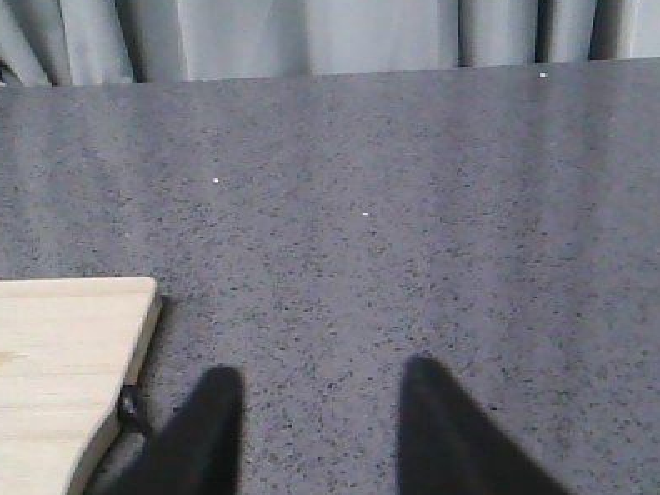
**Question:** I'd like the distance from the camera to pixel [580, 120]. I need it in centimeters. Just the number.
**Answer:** 61.7

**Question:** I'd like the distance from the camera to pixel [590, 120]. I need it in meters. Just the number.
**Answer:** 0.616

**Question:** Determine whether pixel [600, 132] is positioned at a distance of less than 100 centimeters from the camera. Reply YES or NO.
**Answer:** YES.

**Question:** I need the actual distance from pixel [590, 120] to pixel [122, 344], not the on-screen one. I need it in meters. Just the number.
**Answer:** 0.394

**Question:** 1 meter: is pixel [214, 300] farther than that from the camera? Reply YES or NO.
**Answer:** NO.

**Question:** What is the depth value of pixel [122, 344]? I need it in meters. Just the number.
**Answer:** 0.404

